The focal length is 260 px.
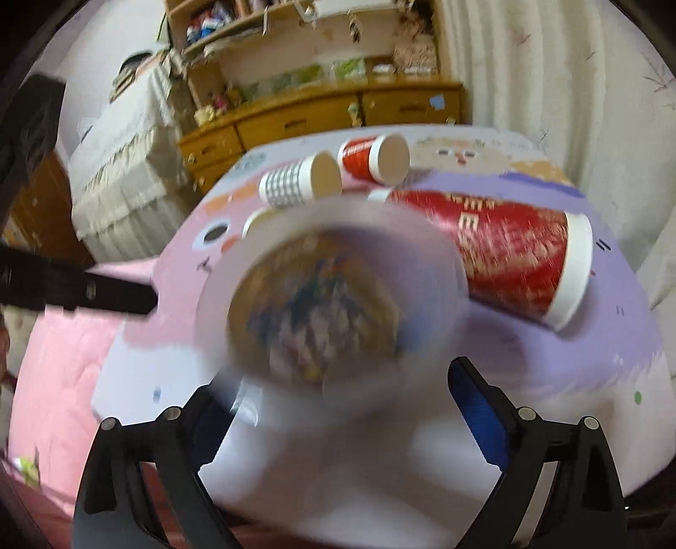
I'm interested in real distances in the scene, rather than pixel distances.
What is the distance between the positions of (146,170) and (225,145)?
527 millimetres

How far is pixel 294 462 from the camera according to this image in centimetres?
14.9

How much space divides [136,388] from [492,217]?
1.204 ft

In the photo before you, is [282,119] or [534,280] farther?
[282,119]

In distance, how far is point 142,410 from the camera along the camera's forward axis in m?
0.182

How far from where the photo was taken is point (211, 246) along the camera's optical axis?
33.6 centimetres

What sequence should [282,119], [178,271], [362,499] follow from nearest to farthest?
[362,499] → [178,271] → [282,119]

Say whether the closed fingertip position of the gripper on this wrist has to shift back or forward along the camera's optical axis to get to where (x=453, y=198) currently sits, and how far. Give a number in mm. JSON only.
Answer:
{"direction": "forward", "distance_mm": 52}

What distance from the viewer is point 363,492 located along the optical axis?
0.425ft

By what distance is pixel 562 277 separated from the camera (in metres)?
0.123

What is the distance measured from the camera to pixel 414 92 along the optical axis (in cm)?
81.7

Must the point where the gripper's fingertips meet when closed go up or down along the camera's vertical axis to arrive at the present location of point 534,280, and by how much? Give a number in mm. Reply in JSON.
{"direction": "up", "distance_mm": 44}

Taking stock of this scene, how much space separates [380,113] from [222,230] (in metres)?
0.942

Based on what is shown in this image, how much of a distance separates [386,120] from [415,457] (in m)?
1.183

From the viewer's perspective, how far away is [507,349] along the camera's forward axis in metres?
0.169

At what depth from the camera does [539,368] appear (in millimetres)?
153

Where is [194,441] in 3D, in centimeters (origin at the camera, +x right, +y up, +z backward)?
(-4.7, -4.7, -6.1)

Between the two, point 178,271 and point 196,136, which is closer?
point 178,271

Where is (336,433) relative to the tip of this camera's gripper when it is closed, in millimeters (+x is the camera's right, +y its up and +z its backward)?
(-6, -61, -30)

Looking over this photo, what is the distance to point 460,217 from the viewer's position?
0.560ft

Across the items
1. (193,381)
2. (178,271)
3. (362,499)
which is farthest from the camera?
(178,271)

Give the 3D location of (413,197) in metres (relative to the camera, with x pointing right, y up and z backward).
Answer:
(0.059, 0.077, -0.200)

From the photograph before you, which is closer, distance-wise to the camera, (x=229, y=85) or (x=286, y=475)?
(x=286, y=475)

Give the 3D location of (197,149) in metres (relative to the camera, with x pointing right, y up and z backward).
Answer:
(-0.777, 0.754, -1.072)

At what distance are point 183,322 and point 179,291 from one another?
5.9 centimetres

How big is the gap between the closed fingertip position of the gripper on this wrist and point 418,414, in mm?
75

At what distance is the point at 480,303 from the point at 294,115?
3.785 feet
